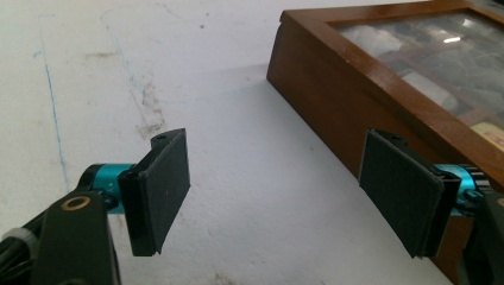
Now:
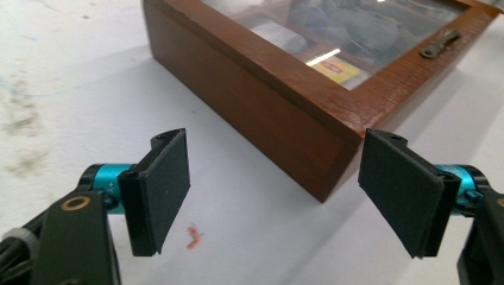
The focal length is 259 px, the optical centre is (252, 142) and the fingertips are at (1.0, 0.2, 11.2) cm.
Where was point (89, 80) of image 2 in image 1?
[208, 93]
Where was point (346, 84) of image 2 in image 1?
out of view
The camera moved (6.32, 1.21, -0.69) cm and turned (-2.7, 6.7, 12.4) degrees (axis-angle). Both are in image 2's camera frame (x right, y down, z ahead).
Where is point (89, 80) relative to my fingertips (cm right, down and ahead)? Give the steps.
Match in image 1: (208, 93)
Lens distortion: small
With the camera's turn undone = (208, 93) rotated by (2.7, -6.7, -12.4) degrees = (164, 93)
Parallax in x = 164 − 89 = 75 px
Pixels from centre = 164 − 252 = -88 px
Depth = (focal length × move right − pixels from centre × move ahead) ÷ parallax = (259 × 6.32 − (-88) × (-0.69)) ÷ 75 = (1636.88 − 60.72) ÷ 75 = 1576.16 ÷ 75 = 21.0 cm
Right of the camera = (x − centre x) × depth ÷ focal length = (89 − 252) × 21.0 ÷ 259 = -13.2 cm
Down from the camera = (y − centre y) × depth ÷ focal length = (80 − 142) × 21.0 ÷ 259 = -5.0 cm
From the fingertips = (right, down, depth) − fingertips = (-13.2, -5.0, 21.0) − (1.0, 0.2, 11.2) = (-14.2, -5.2, 9.8) cm
Between the fingers? no
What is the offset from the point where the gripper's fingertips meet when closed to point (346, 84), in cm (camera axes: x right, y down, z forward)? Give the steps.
Match in image 1: out of view, so can't triangulate
Depth ≈ 14.5 cm
Right of the camera = (x − centre x) × depth ÷ focal length = (346 − 252) × 14.5 ÷ 259 = 5.3 cm
Down from the camera = (y − centre y) × depth ÷ focal length = (84 − 142) × 14.5 ÷ 259 = -3.2 cm
From the fingertips = (right, down, depth) − fingertips = (5.3, -3.2, 14.5) − (1.0, 0.2, 11.2) = (4.3, -3.4, 3.3) cm
Between the fingers? no
